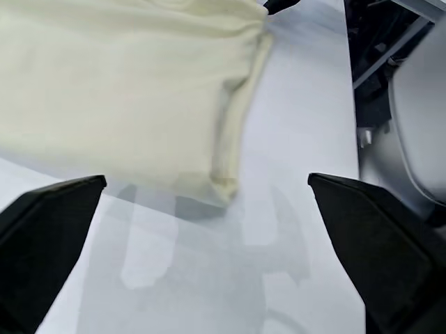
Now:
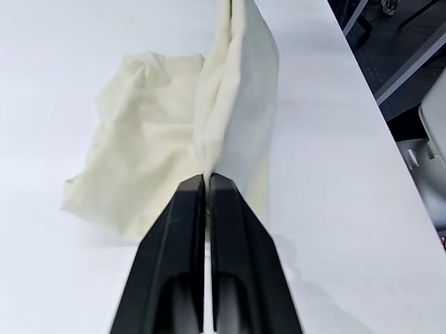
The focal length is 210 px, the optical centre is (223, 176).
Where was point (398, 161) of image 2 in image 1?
[348, 131]
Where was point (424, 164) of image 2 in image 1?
[376, 141]
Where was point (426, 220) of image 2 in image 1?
hidden
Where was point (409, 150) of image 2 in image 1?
[367, 131]
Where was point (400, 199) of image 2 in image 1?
[333, 160]
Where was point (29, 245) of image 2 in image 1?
out of view
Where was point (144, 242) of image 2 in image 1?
on the gripper
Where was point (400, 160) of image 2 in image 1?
[350, 131]
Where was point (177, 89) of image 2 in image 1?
out of view
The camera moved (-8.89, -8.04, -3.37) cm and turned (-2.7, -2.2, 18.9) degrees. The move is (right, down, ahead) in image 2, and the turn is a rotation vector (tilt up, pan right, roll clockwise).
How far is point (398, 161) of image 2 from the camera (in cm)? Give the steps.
In image 1: (348, 131)
Lens distortion: small
With the camera's turn undone = (348, 131) rotated by (2.7, 2.2, -18.9) degrees = (337, 78)
Parallax in y = 78 - 161 = -83 px
Pixels from centre = 78 - 176 = -98 px
Depth = (focal length * move down - pixels from centre * move ahead) / parallax = (210 * (-8.04) - (-98) * (-3.37)) / (-83) = (-1688.4 - 330.26) / (-83) = -2018.66 / (-83) = 24.3 cm
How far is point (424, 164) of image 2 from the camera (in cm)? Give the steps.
In image 1: (376, 141)
Lens distortion: small
With the camera's turn undone = (376, 141) rotated by (2.7, 2.2, -18.9) degrees = (369, 78)
Parallax in y = 78 - 164 = -86 px
Pixels from centre = 78 - 176 = -98 px
Depth = (focal length * move down - pixels from centre * move ahead) / parallax = (210 * (-8.04) - (-98) * (-3.37)) / (-86) = (-1688.4 - 330.26) / (-86) = -2018.66 / (-86) = 23.5 cm
